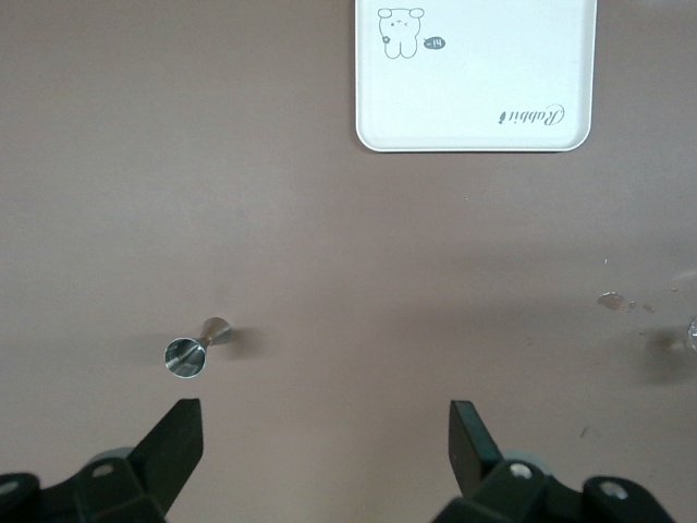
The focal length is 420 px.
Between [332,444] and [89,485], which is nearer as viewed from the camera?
[89,485]

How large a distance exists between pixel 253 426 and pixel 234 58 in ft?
1.663

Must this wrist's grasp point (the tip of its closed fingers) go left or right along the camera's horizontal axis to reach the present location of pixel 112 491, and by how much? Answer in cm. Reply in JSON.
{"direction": "left", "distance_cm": 4.4}

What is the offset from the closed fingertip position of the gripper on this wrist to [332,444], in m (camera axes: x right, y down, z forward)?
(-0.017, 0.194, 0.443)

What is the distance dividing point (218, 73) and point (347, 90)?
172 mm

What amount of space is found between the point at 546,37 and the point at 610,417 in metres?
0.532

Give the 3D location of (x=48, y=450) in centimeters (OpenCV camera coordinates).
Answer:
(-44.3, 26.9, 61.1)

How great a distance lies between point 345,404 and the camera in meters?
0.601

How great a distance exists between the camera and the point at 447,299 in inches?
23.00

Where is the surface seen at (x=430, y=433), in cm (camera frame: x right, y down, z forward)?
(11.3, 24.0, 60.5)

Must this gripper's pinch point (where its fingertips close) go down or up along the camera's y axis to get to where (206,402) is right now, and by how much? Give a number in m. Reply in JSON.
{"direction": "down", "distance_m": 0.133}

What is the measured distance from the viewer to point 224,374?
59.7cm

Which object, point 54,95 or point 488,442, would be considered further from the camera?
point 54,95

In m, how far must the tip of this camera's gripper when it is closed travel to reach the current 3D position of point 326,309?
0.423

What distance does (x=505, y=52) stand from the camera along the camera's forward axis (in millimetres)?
547

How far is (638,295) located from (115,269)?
72.8 centimetres

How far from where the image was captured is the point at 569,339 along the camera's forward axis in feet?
1.936

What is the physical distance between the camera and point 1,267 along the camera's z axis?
0.582m

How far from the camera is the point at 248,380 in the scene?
59.8 cm

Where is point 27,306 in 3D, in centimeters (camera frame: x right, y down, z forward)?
(-45.6, 5.7, 58.8)

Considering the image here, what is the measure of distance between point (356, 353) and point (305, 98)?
35.2 centimetres

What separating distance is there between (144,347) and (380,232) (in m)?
0.370

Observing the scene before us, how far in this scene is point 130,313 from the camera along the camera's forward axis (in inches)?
23.17

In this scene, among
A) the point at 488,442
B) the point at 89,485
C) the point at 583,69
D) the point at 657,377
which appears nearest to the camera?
the point at 89,485

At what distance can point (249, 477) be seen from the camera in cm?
61.4

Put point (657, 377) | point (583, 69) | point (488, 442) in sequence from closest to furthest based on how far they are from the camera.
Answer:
point (488, 442)
point (583, 69)
point (657, 377)

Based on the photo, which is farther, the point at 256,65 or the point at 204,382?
the point at 204,382
